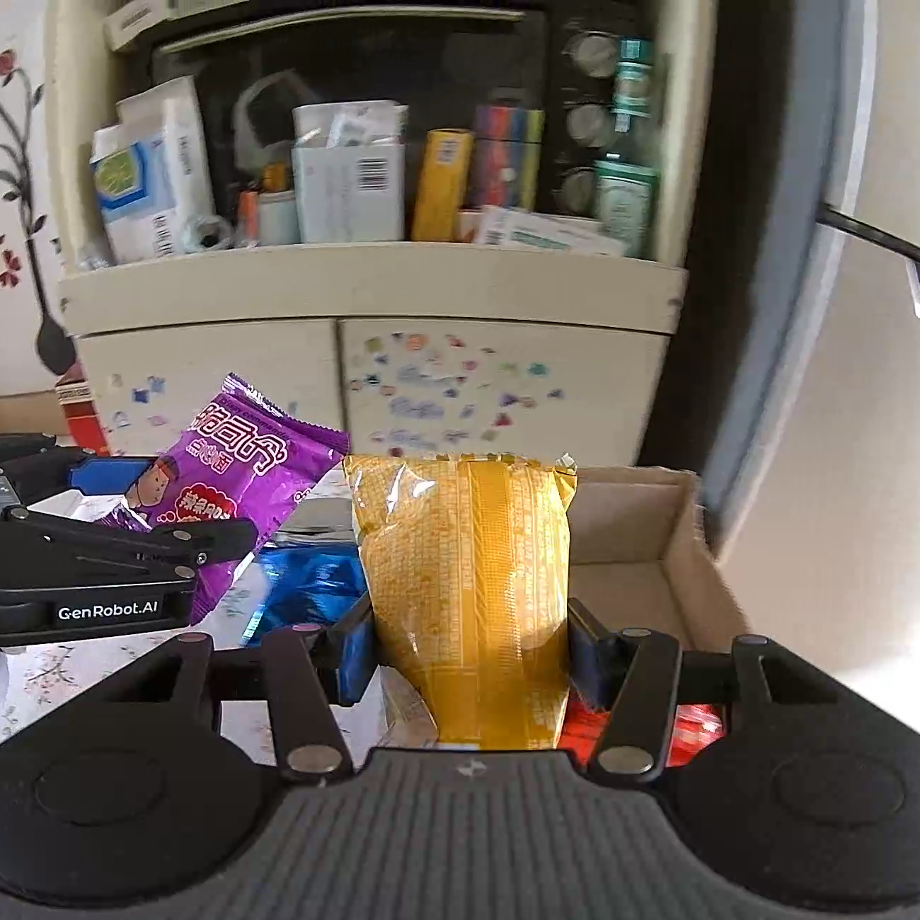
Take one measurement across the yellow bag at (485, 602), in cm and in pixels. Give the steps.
Physical size ≈ 4.7 cm
Edges: (372, 602), (566, 602)
Size in the image = 566 - 372 = 194 px
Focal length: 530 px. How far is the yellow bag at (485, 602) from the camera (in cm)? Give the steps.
Depth = focal length × physical size / size in the image = 530 × 4.7 / 194 = 12.8 cm
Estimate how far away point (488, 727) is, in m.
0.112
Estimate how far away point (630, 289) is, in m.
0.375
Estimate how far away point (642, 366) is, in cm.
41.8
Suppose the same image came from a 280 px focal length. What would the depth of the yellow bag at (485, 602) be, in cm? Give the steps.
Depth = focal length × physical size / size in the image = 280 × 4.7 / 194 = 6.8 cm
